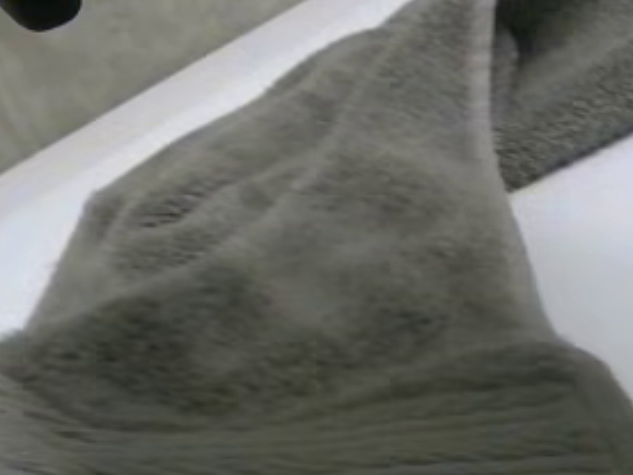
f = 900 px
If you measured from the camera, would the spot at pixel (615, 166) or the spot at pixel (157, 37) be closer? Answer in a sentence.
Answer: The spot at pixel (615, 166) sits closer.
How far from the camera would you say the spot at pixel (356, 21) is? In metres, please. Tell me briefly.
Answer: About 0.676 metres from the camera.
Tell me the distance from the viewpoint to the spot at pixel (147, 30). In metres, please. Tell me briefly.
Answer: Approximately 0.787 metres.
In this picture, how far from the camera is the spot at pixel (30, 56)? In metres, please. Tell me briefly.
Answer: Around 0.744 metres.
